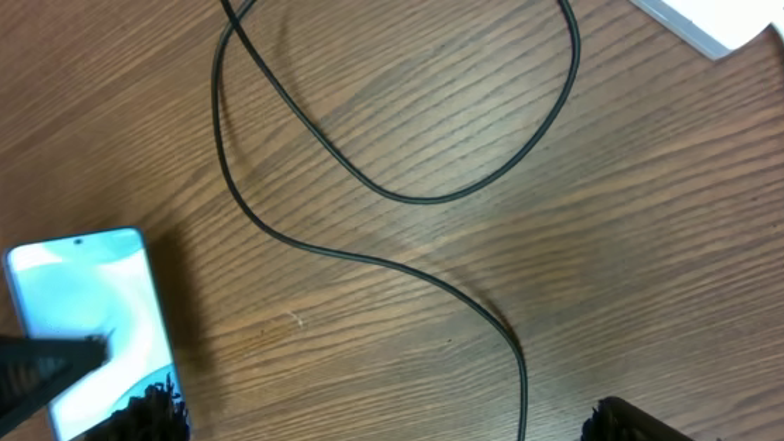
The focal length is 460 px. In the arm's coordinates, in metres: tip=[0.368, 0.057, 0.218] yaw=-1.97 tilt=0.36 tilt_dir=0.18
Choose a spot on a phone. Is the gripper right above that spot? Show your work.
Phone: pixel (79, 276)
Going straight down, the gripper lands at: (463, 260)
Gap right in the picture ≈ -0.243 m
Gap up in the picture ≈ -0.010 m
Picture right, in the arm's axes = (cos(yaw), sin(yaw)) = (cos(-1.97), sin(-1.97)) = (-0.389, -0.921)
Picture up, in the arm's axes = (-sin(yaw), cos(yaw)) = (0.921, -0.389)
Move = gap right × picture right + gap up × picture up = -0.243 × (-0.389, -0.921) + (-0.010) × (0.921, -0.389) = (0.085, 0.228) m
Target = tip + move = (0.368, 0.057) + (0.085, 0.228) = (0.453, 0.285) m
Distance to move = √(0.085² + 0.228²) = 0.243 m
Lined up (within 0.02 m)? 0.243 ≥ 0.02, so no
